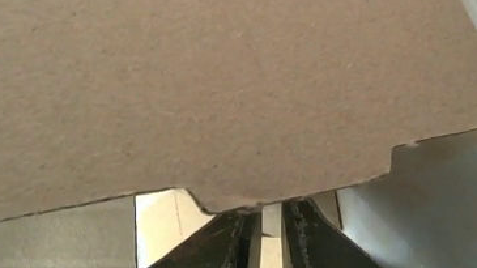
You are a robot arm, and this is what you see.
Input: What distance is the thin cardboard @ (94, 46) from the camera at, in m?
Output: 0.068 m, roughly.
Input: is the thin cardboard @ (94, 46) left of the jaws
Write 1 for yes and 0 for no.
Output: 1
